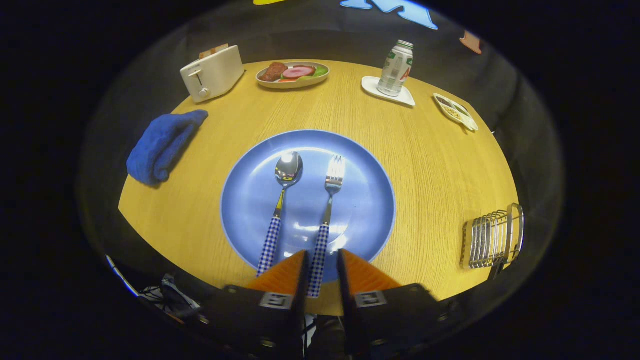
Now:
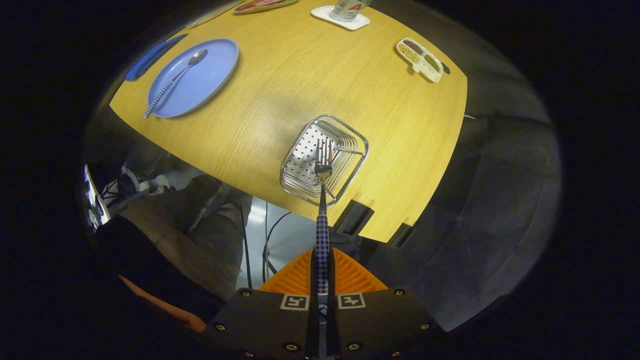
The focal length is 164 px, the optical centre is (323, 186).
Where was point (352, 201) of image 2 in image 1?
hidden
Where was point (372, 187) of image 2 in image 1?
hidden
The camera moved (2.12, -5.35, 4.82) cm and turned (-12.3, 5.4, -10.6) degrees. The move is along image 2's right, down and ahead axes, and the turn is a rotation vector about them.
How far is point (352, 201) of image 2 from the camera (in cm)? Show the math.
Same point in image 1: hidden, so can't triangulate
Depth by eye ~ 31.8 cm
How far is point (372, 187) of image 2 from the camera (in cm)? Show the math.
Same point in image 1: hidden, so can't triangulate
Depth by eye ~ 32.1 cm
